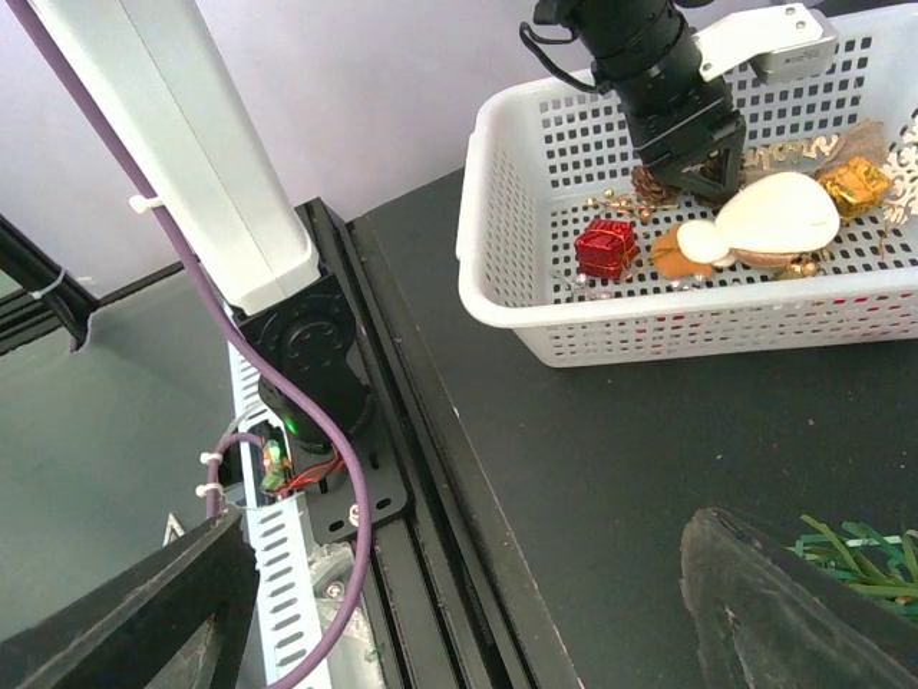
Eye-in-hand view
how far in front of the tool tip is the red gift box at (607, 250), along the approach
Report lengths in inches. Estimated 13.8 inches.
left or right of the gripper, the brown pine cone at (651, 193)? Right, no doubt.
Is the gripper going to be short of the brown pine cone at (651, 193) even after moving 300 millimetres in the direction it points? yep
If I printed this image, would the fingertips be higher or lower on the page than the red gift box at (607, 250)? The fingertips are lower in the image.
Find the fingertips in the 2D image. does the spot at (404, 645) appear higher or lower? The spot at (404, 645) is lower in the 2D image.
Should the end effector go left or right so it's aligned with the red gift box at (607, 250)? Going by the photo, right.
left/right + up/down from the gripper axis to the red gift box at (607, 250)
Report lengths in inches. You'd move 4.3 inches right and 2.0 inches down.
